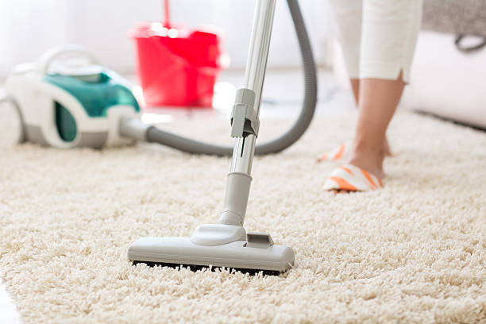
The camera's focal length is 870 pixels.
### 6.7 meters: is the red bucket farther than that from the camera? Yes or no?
No

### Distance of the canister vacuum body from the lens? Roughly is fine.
2.3 meters

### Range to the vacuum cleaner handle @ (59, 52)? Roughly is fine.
2.4 meters

